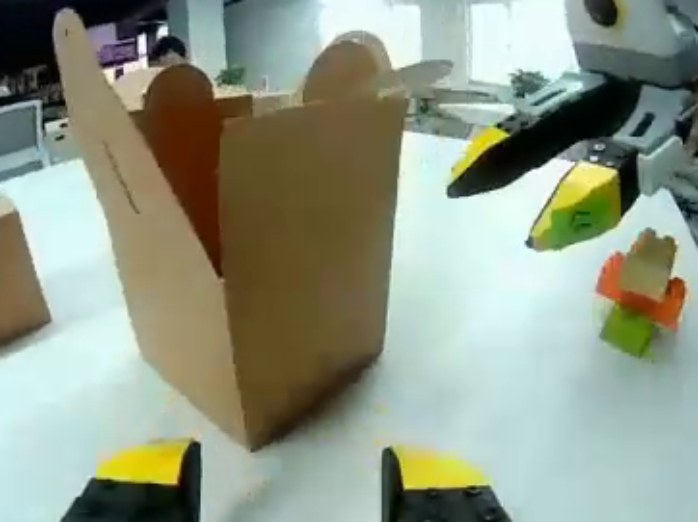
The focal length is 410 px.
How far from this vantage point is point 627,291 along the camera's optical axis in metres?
0.21

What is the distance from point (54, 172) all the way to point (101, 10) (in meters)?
5.26

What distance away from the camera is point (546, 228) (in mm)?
150

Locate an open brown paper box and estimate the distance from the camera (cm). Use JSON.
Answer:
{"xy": [247, 274], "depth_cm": 11.8}

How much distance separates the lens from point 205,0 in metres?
4.82

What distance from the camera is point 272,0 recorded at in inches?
198.26

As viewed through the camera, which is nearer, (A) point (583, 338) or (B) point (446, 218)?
(A) point (583, 338)

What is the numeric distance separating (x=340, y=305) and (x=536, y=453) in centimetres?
11.1

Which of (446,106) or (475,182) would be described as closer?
(475,182)

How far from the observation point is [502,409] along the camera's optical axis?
0.579 feet

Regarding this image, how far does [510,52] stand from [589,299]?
464.6 cm

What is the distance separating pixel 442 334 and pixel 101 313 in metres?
0.22

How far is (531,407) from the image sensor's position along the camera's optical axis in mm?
176

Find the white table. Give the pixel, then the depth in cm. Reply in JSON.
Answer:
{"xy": [540, 442], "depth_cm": 15.7}

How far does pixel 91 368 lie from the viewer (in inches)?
7.28

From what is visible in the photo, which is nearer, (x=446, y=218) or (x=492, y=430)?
(x=492, y=430)

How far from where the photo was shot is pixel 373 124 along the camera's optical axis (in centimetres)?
14.2

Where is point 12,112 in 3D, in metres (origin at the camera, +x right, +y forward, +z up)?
(-1.884, 1.620, 0.879)

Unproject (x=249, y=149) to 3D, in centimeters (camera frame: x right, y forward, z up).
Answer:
(-2.5, 10.1, 2.9)
